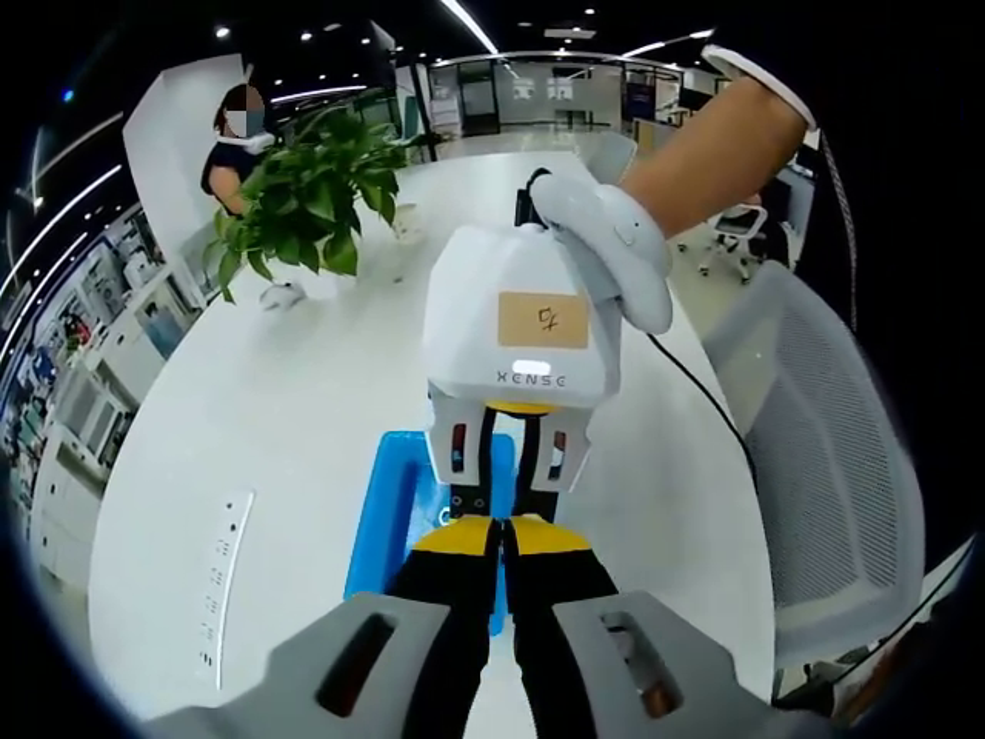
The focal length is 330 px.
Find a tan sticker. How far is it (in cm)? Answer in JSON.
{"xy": [534, 319], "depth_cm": 9.1}
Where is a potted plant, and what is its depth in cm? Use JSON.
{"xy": [310, 180], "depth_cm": 33.9}
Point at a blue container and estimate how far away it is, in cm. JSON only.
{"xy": [405, 507], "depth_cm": 28.3}
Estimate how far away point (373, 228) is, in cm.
77.8
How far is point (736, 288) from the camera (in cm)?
159.3
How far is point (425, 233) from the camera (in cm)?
69.9
